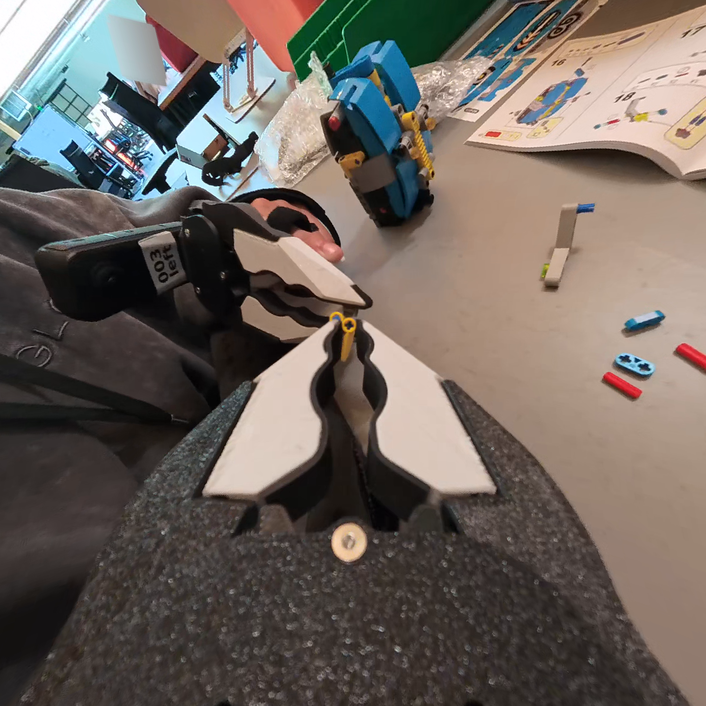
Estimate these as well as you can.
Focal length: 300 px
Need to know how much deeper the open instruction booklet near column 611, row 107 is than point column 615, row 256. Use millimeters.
Roughly 31 mm farther from the camera.

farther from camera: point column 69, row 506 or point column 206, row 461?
Point column 69, row 506 is farther.

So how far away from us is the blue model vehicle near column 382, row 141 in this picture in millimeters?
The blue model vehicle near column 382, row 141 sits about 217 mm away.

